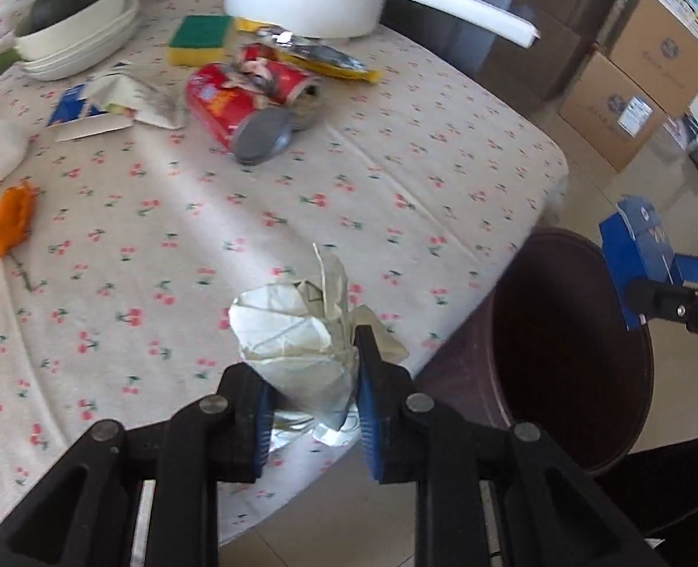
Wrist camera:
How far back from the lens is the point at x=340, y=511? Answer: Roughly 44.1 centimetres.
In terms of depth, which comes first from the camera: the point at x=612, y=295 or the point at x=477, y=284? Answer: The point at x=477, y=284.
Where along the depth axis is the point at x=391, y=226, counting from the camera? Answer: Roughly 24.9 centimetres.
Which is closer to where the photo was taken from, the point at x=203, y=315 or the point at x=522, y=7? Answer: The point at x=203, y=315.
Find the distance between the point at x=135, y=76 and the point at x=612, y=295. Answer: Roughly 54.7 centimetres.
